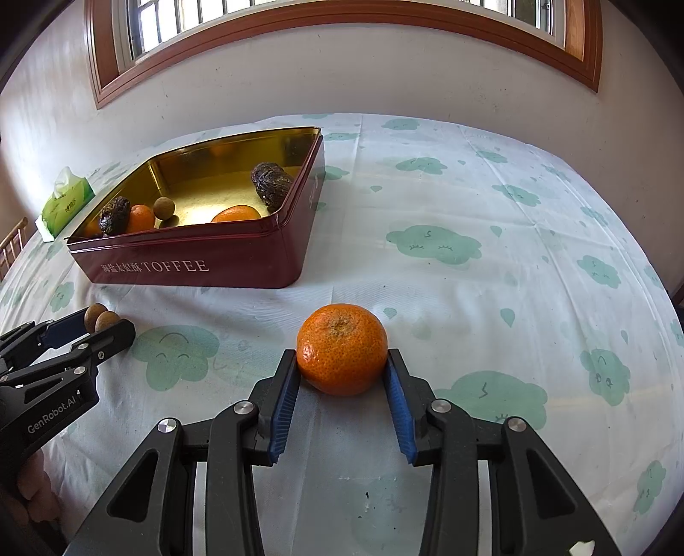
The physical width of the mandarin comes out to 4 cm.
Comparing how far the tablecloth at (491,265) and the mandarin are from the camera, the farther is the tablecloth.
